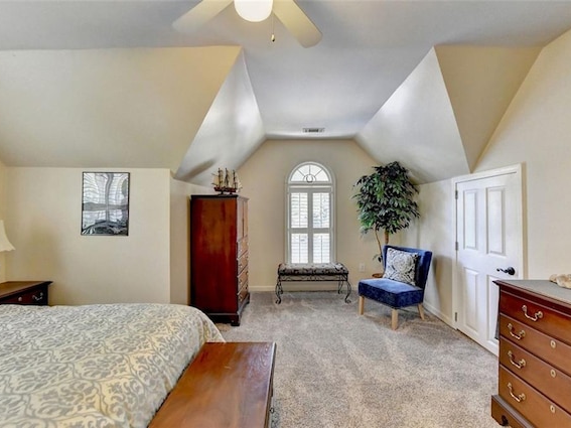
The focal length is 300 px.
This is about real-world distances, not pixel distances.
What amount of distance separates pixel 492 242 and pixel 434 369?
1308 mm

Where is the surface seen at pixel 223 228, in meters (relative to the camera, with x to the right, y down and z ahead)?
(-0.77, 0.17, 3.66)

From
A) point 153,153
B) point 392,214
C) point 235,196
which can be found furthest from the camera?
point 392,214

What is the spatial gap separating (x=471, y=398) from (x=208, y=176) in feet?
12.6

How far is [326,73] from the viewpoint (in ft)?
8.92

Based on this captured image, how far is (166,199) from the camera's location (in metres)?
3.26

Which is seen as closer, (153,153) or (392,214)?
(153,153)

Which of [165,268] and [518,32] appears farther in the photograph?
[165,268]

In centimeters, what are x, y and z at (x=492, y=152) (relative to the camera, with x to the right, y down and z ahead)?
(195, -58, 282)

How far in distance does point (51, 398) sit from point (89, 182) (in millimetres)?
2822

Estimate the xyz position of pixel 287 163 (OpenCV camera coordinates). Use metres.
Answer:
(0.03, -0.89, 5.26)

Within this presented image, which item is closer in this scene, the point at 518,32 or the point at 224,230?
the point at 518,32

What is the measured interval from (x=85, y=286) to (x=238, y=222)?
1832 mm

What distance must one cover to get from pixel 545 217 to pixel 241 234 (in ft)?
10.2

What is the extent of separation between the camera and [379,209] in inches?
177

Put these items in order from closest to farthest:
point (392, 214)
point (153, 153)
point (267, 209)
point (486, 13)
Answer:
point (486, 13) < point (153, 153) < point (392, 214) < point (267, 209)

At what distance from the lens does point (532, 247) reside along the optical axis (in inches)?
94.3

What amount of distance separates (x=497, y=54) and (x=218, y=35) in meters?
2.15

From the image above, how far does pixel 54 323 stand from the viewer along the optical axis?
1.68m

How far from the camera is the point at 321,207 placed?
5264 mm

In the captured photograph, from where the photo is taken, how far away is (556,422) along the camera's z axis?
1.53 metres

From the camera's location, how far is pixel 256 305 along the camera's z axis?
437 cm

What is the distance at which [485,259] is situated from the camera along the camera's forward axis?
117 inches
